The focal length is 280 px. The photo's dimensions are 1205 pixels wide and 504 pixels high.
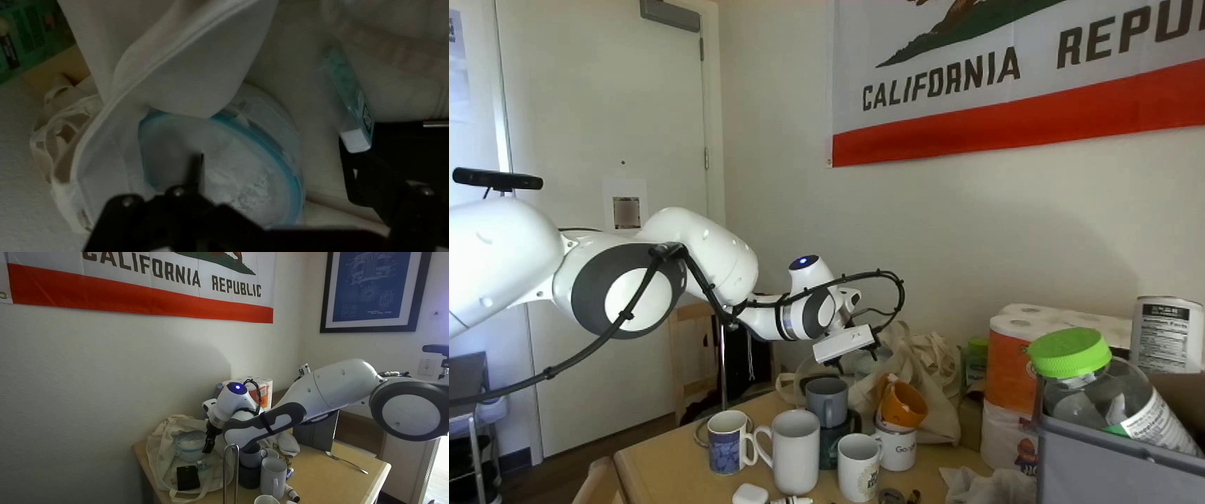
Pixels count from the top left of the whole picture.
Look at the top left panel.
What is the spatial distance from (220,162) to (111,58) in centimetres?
14.6

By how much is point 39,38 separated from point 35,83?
180 mm

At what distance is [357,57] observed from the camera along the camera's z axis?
0.210 meters

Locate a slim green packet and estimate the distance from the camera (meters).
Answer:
(348, 94), 0.214 meters

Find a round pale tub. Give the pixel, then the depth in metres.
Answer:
(243,176), 0.243 metres

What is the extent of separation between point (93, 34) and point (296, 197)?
0.755 ft

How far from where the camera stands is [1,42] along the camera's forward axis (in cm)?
24.0

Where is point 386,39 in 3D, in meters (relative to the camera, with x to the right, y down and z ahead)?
(0.107, -0.057, 0.187)

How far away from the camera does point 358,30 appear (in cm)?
19.1

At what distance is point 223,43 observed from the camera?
0.444 feet

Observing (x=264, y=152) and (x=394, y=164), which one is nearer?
(x=264, y=152)

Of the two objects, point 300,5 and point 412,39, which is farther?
point 300,5

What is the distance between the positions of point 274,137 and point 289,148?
0.054 ft

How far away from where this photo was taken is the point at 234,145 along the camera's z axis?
0.749 ft

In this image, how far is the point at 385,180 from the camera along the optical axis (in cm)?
13.1

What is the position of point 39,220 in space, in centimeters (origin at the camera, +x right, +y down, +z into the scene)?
(-25.9, 13.4, 39.7)

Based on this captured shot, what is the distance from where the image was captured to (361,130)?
0.690ft

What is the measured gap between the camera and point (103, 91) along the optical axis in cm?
29.6

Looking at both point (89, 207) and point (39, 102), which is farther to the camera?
point (39, 102)
